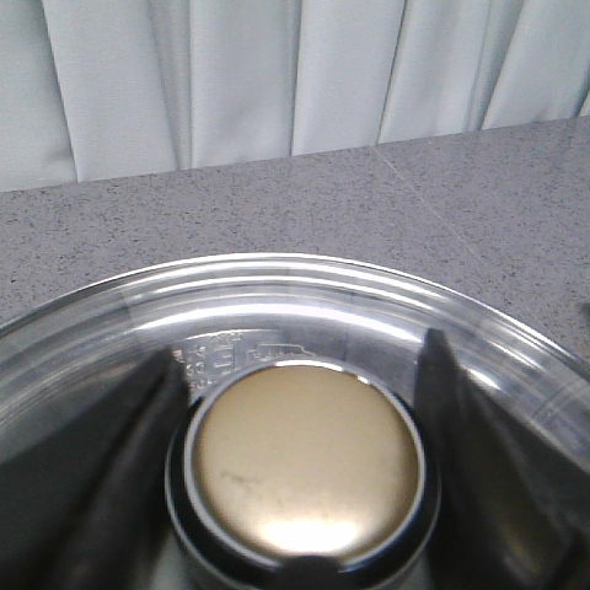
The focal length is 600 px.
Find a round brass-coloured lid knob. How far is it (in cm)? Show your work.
Pixel: (307, 466)
Edges: (191, 455), (422, 467)
Span in the image = sqrt((422 - 191)^2 + (467 - 455)^2) = 231 px
Actual span: about 3.7 cm
Depth = focal length * actual span / span in the image = 600 * 3.7 / 231 = 9.6 cm
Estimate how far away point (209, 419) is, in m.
0.101
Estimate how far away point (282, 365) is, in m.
0.111
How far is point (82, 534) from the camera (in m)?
0.070
